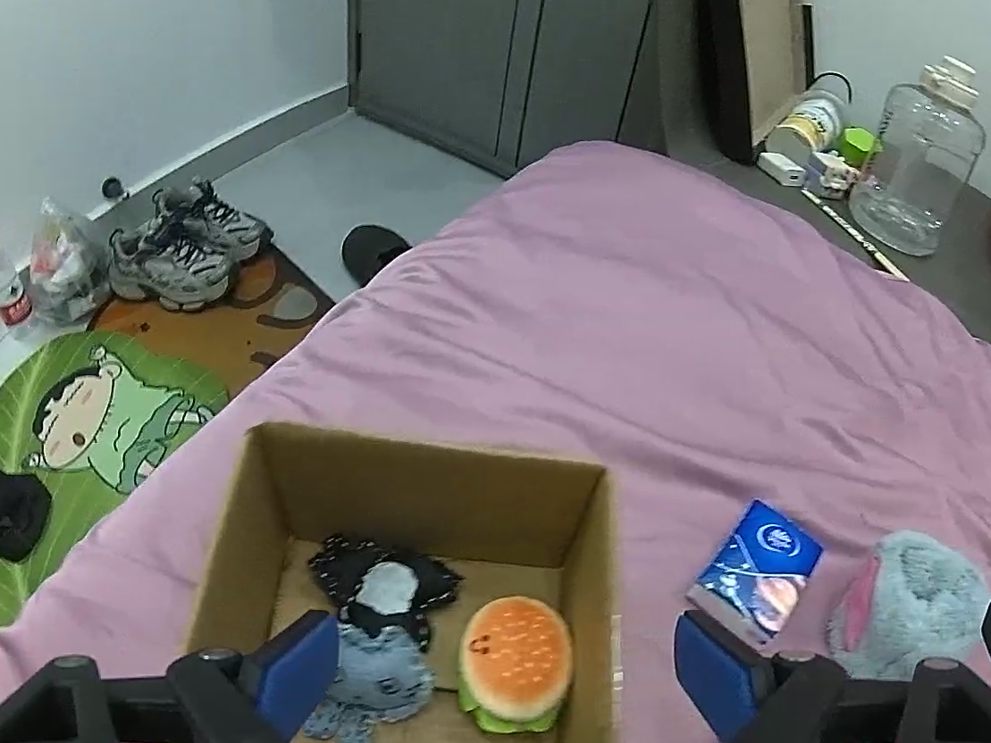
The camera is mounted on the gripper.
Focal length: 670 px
Give a pixel on the black plush, and its distance along the optical axis in meters. Return JSON.
Answer: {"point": [382, 577], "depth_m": 0.303}
Locate the pink bed and estimate the distance from the camera (meters). Return JSON.
Answer: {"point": [694, 331], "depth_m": 0.442}
is there a burger plush here
Return JSON.
Answer: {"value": true}
Locate a blue tissue pack with one point. Return JSON.
Answer: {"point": [759, 572]}
